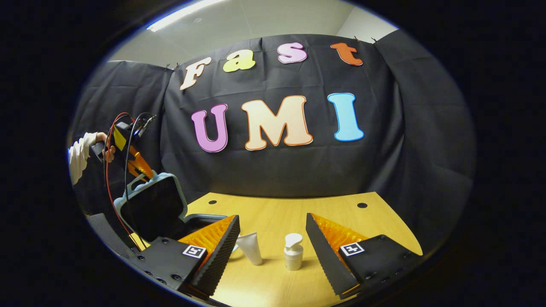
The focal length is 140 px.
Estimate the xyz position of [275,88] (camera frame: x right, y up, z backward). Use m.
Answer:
(0.014, 0.445, -0.681)

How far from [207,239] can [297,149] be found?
0.645 metres

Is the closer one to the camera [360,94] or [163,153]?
[360,94]

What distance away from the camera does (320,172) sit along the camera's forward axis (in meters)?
0.683

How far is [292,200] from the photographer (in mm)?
718

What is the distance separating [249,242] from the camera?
0.880ft

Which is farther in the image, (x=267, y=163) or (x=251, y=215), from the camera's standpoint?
(x=267, y=163)

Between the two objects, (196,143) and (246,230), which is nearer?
(246,230)

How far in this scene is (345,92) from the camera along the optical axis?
59.7 cm

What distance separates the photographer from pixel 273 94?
2.253 ft

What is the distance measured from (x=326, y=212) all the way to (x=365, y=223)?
20.5 cm

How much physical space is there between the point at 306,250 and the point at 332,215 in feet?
0.788

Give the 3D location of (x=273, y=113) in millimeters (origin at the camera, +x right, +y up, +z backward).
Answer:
(2, 272, -699)

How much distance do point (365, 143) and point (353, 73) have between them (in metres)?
0.489

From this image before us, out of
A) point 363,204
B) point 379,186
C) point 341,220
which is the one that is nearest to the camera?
point 341,220

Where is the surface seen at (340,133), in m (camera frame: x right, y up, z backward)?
(0.352, 0.140, -0.634)

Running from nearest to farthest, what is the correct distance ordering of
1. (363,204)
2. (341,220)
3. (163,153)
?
1. (341,220)
2. (363,204)
3. (163,153)

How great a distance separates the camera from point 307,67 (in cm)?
62.5

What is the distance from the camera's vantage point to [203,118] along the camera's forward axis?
0.747 meters

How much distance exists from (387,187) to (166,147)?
154.1 cm

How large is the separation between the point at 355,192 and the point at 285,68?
3.051ft

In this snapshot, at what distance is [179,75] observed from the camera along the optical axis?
2.342 ft

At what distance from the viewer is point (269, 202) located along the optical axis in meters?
0.720
